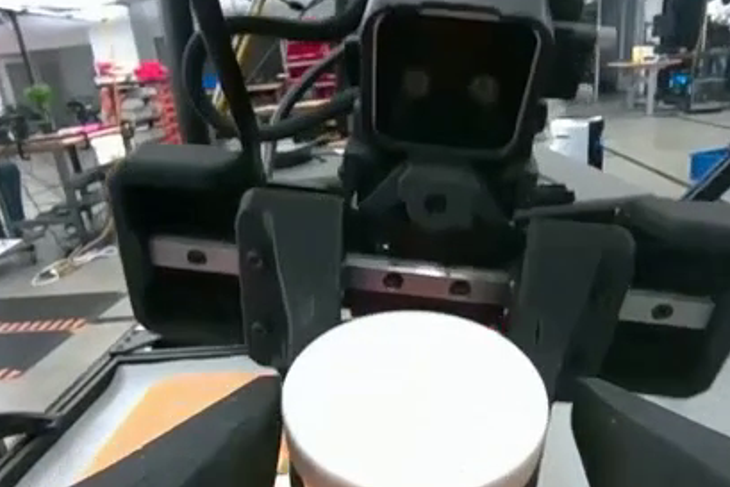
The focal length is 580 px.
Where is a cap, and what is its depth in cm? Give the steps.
Location: (414, 395)
Endpoints: (284, 420), (547, 420)
Apparent size = 547 - 284 = 263 px
Real size ≈ 4.2 cm
Distance = focal length · real size / apparent size = 580 · 4.2 / 263 = 9.3 cm
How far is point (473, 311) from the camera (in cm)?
17.4
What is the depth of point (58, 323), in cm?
304.4
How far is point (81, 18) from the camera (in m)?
4.342
